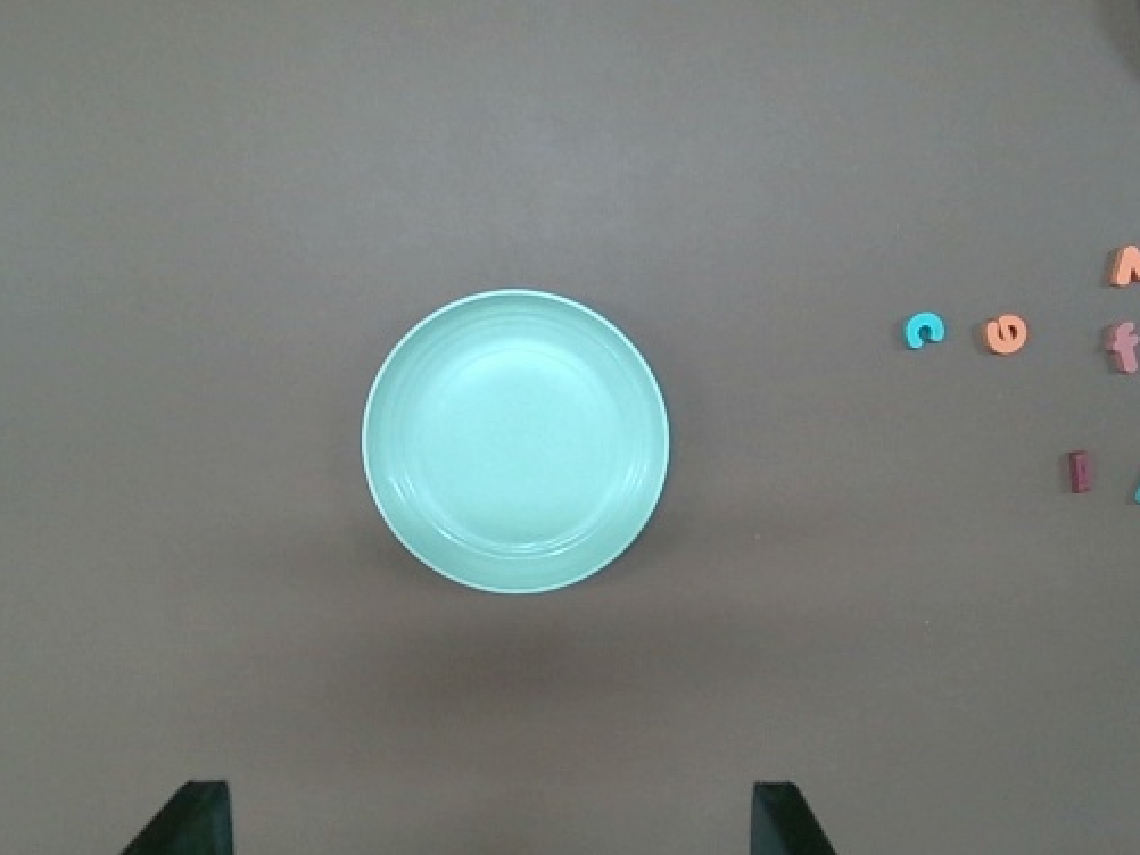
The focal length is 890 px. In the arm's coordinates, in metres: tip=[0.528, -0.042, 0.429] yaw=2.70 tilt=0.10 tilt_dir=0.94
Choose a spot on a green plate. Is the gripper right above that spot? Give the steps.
Green plate: pixel (513, 440)
Where the gripper would land: (545, 438)
Error right in the picture ≈ -0.022 m
Error up in the picture ≈ 0.000 m
Picture right, in the arm's axes = (cos(yaw), sin(yaw)) = (cos(2.70), sin(2.70)) = (-0.904, 0.427)
Picture up, in the arm's axes = (-sin(yaw), cos(yaw)) = (-0.427, -0.904)
Move = error right · picture right + error up · picture up = -0.022 · (-0.904, 0.427) + 0.000 · (-0.427, -0.904) = (0.020, -0.009) m
New position = tip + move = (0.528, -0.042) + (0.020, -0.009) = (0.548, -0.051) m
Length of the move = √(0.020² + (-0.009)²) = 0.022 m
Lined up (within 0.02 m)? 0.022 ≥ 0.02, so no
